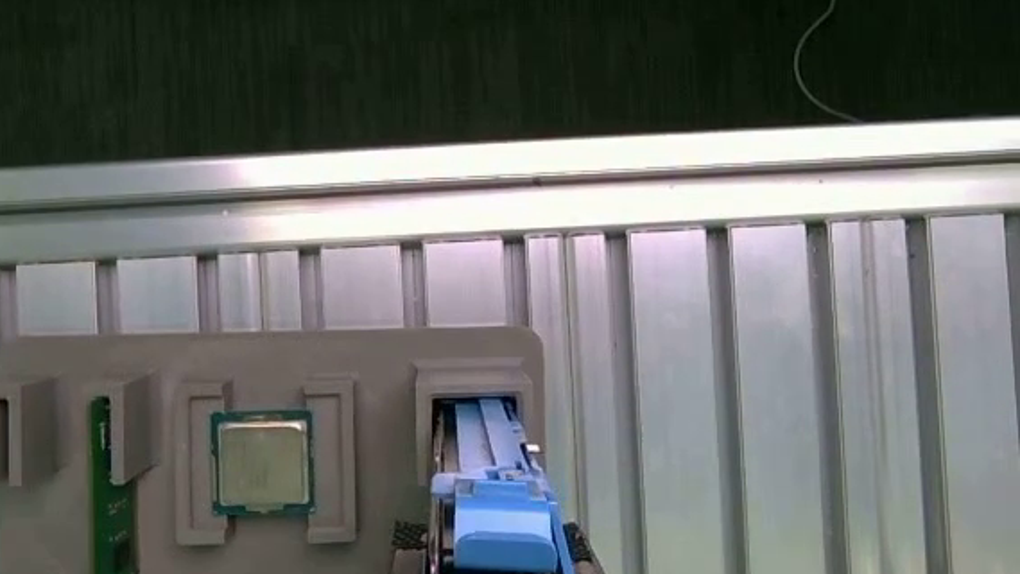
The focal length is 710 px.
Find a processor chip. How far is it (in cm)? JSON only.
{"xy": [264, 463], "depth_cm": 25.2}
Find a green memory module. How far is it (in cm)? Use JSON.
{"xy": [110, 528], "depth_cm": 24.7}
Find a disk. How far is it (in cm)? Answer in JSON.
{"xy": [497, 528], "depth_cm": 12.5}
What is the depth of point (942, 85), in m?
1.11
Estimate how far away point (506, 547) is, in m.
0.12
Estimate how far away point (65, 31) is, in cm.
109.4
